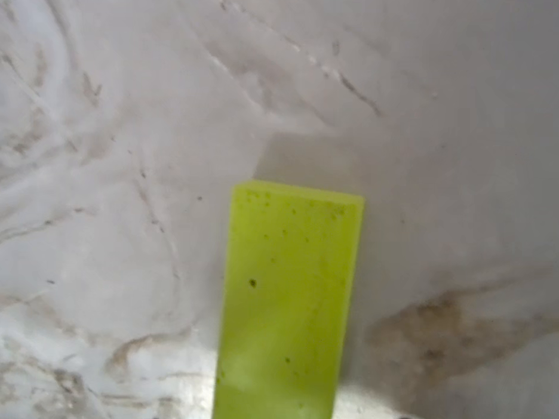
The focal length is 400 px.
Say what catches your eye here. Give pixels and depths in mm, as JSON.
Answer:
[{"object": "lime green brick", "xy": [286, 320], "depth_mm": 90}]

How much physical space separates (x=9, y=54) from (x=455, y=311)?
5.50 inches

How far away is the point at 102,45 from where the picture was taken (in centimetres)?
11.0

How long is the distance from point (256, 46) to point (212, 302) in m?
0.064

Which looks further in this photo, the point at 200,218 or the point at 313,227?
the point at 200,218

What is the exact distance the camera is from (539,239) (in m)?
0.091

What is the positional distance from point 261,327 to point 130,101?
0.220ft

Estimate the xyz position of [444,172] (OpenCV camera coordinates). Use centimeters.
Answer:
(3.8, -0.8, 9.4)

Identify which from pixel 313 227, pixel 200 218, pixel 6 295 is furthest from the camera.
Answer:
pixel 6 295

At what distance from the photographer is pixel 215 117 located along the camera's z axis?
0.105m

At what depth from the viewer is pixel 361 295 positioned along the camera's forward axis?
4.00 inches

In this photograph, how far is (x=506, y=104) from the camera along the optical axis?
89mm

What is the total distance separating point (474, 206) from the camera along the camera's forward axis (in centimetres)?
9.3

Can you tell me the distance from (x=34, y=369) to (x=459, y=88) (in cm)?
14.8

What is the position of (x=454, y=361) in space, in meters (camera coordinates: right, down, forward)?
(0.043, 0.035, 0.098)

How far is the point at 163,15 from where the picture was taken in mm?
105

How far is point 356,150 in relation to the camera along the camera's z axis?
9.8cm

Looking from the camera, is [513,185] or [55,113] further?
[55,113]
